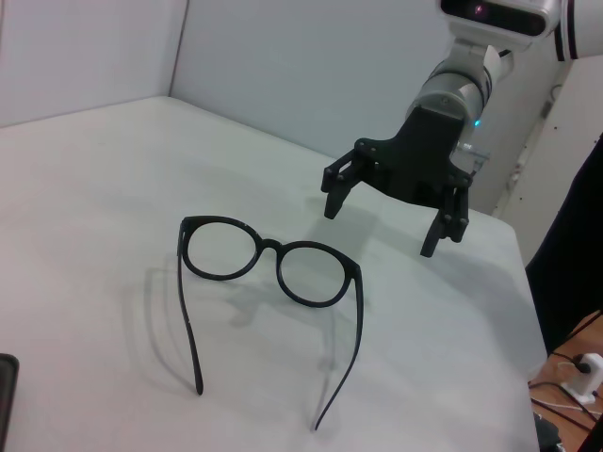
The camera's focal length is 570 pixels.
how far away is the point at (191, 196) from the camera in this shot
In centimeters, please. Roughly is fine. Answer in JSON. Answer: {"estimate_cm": 61}
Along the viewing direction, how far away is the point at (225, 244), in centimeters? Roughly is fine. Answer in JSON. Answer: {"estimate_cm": 53}
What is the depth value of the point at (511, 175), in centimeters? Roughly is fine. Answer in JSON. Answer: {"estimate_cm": 209}
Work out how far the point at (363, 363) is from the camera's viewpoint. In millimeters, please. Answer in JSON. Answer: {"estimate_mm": 423}
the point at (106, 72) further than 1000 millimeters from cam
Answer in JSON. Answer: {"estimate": false}
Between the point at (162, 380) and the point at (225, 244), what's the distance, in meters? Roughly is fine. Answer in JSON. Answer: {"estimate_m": 0.20}
